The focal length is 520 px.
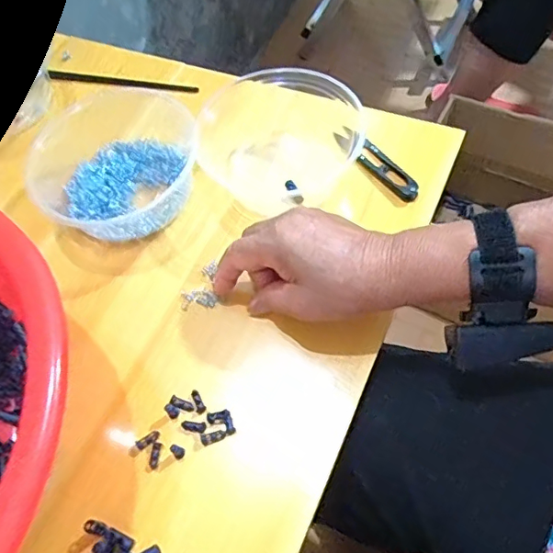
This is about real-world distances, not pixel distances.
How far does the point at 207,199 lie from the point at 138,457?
21.6 cm

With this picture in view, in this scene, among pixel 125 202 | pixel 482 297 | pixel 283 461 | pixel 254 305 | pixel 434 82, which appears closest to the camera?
pixel 482 297

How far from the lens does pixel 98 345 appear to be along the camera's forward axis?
40.6cm

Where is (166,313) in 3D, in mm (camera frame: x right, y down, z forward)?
(-86, 29, 411)

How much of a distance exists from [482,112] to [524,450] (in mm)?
635

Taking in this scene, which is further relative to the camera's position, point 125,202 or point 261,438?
point 125,202

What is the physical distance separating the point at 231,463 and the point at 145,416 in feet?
0.231

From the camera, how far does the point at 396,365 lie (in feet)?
1.232

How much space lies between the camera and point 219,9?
3.432ft

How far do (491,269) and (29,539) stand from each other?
33.6cm

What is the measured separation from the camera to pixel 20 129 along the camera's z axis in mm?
535

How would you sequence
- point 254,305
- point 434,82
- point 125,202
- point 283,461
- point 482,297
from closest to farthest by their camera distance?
point 482,297
point 283,461
point 254,305
point 125,202
point 434,82

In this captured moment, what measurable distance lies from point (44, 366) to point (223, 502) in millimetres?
147

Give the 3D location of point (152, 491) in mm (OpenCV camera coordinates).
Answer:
(-82, 142, 346)

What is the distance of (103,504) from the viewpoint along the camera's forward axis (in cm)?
34.7

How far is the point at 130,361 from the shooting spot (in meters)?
0.396

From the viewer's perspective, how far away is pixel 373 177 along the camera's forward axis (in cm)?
45.2

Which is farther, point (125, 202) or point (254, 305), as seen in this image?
point (125, 202)

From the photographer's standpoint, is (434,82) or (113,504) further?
(434,82)

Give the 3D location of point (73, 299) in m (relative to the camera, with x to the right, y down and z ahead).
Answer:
(-0.166, 0.019, 0.428)

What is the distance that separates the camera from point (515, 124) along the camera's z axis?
2.687 feet

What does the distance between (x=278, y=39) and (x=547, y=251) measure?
1.072m

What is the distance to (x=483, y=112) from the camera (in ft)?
2.710
